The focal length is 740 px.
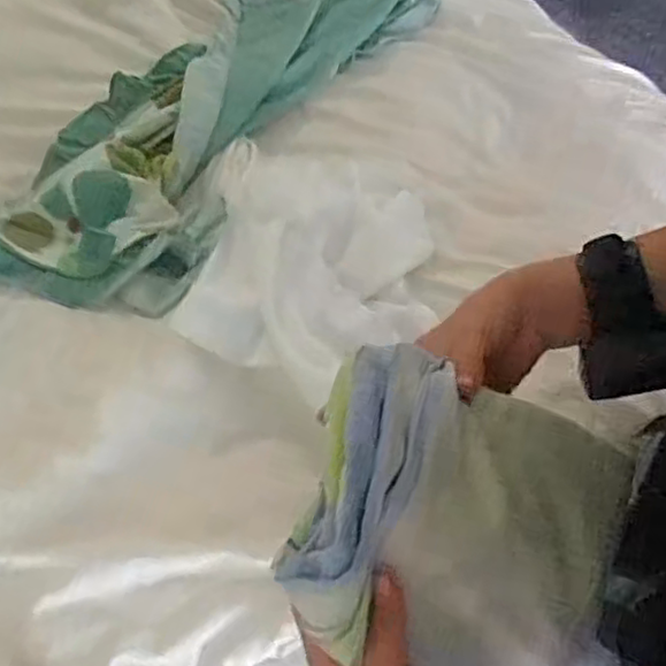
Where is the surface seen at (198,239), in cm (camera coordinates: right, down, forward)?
(-15.1, -10.5, 81.5)

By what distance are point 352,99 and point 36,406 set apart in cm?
53.4

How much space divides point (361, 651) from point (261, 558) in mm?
385

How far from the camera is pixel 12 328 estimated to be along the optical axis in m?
0.80

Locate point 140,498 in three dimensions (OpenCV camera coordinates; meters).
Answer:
(-0.188, 0.160, 0.732)

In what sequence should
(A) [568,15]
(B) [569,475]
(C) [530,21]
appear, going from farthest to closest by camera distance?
(A) [568,15]
(C) [530,21]
(B) [569,475]

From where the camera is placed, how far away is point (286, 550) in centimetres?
35.7

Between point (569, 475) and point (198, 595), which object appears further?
point (198, 595)

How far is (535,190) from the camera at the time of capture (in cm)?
88.9

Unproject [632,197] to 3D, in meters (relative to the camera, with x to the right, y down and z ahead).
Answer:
(0.356, -0.163, 0.879)

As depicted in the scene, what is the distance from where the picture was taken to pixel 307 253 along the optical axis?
831mm

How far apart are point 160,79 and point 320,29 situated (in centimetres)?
22.9

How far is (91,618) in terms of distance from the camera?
25.95 inches

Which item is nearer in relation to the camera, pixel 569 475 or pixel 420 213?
pixel 569 475

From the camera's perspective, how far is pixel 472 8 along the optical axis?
3.222ft

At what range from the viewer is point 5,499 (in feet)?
2.32

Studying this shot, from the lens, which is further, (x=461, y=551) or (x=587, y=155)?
(x=587, y=155)

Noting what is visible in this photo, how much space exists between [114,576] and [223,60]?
61.6 cm

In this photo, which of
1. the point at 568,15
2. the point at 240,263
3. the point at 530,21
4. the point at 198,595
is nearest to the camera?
the point at 198,595

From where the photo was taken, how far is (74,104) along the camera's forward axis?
3.186 feet

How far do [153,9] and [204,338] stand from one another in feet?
1.65

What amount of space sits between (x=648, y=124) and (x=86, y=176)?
690mm

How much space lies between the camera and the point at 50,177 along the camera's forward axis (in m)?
0.92
